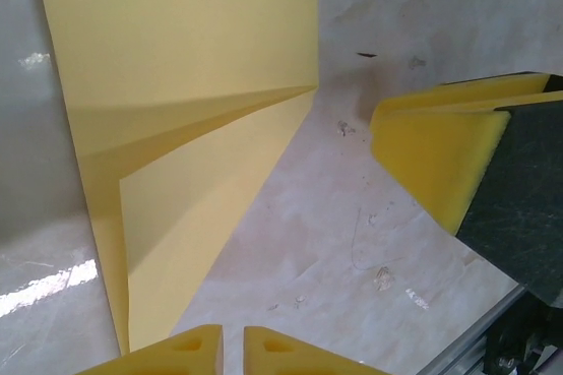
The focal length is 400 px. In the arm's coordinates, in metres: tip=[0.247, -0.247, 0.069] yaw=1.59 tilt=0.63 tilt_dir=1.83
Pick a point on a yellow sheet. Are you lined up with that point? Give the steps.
Yellow sheet: pixel (180, 43)
Spot straight below the gripper: (140, 258)
Error right in the picture ~ 0.018 m
Error up in the picture ~ 0.069 m
Picture right, in the arm's axes = (cos(yaw), sin(yaw)) = (cos(1.59), sin(1.59)) = (-0.019, 1.000)
Picture up, in the arm's axes = (-sin(yaw), cos(yaw)) = (-1.000, -0.019)
Move = error right * picture right + error up * picture up = 0.018 * (-0.019, 1.000) + 0.069 * (-1.000, -0.019) = (-0.069, 0.017) m
Goal = tip + move = (0.247, -0.247) + (-0.069, 0.017) = (0.178, -0.230) m
Length of the move = sqrt((-0.069)**2 + 0.017**2) = 0.071 m
Lined up (within 0.02 m)? 0.071 >= 0.02, so no
